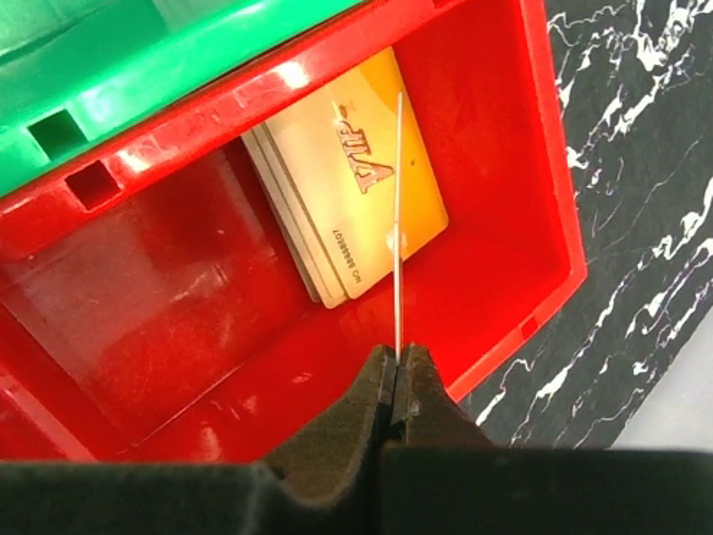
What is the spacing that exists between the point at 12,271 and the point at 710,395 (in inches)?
19.08

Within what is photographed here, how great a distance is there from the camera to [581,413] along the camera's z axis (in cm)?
39.6

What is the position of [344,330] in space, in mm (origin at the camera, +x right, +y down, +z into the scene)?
(-3, 24, 234)

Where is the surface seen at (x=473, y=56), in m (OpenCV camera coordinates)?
(0.036, -0.064, 0.187)

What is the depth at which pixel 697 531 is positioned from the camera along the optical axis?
0.095ft

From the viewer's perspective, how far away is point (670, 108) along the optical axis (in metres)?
0.357

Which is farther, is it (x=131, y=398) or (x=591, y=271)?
(x=591, y=271)

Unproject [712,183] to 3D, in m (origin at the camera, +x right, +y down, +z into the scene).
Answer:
(0.250, -0.059, 0.413)

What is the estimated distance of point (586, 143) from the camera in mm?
321

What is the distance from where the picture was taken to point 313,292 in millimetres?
239

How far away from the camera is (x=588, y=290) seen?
1.180ft

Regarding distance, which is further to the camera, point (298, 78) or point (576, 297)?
point (576, 297)

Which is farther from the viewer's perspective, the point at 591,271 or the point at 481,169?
the point at 591,271

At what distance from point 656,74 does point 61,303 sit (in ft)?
1.041

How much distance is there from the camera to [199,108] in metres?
0.122

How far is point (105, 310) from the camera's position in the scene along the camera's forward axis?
20.5 centimetres

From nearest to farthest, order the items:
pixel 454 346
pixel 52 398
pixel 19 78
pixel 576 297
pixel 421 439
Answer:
pixel 421 439 < pixel 19 78 < pixel 52 398 < pixel 454 346 < pixel 576 297

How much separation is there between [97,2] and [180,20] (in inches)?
2.66

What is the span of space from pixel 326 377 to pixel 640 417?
1.105 feet

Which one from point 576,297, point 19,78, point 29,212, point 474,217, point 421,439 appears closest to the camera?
point 421,439

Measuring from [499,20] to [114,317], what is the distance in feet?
0.484

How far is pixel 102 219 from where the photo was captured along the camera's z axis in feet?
0.645
